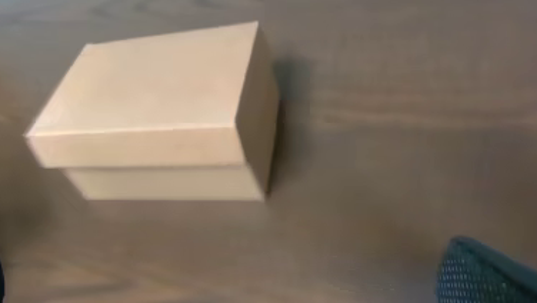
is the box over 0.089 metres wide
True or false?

True.

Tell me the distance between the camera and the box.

Depth: 0.364 metres.

